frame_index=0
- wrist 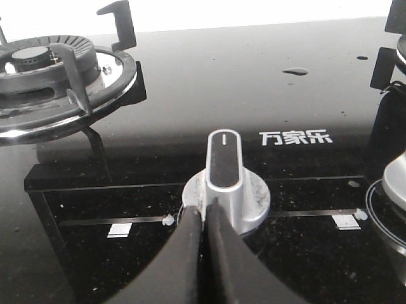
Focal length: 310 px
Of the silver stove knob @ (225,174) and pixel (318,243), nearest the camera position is the silver stove knob @ (225,174).
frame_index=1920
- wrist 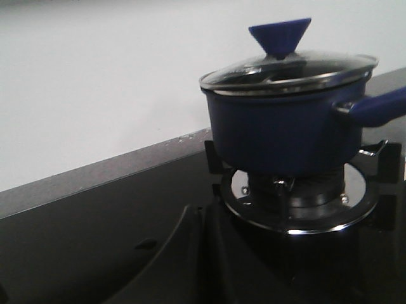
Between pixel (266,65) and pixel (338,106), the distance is eighty-two millimetres.
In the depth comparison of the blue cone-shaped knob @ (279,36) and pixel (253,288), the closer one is pixel (253,288).
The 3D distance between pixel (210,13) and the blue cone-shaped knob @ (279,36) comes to two hundred eighty-nine millimetres.
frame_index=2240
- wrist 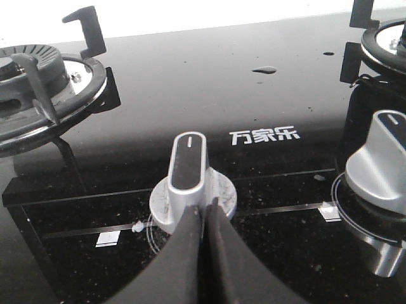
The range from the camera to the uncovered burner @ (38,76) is two hundred twenty-three millimetres.
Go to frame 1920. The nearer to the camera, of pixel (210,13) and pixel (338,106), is pixel (338,106).
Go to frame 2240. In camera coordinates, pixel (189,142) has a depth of one hundred fifty-three millimetres.
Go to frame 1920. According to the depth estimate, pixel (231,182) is four hundred one millimetres from the camera.
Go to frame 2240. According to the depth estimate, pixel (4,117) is two hundred fifty-seven millimetres from the camera.
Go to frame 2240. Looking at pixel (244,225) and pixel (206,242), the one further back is pixel (244,225).
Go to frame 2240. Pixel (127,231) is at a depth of one hundred sixty-three millimetres.
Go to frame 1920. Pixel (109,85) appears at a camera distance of five hundred nineteen millimetres.
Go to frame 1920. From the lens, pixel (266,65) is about three hundred five millimetres away.
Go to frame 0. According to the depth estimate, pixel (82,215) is one hundred seventy-three millimetres from the camera.
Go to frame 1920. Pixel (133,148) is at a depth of five hundred seventy millimetres.
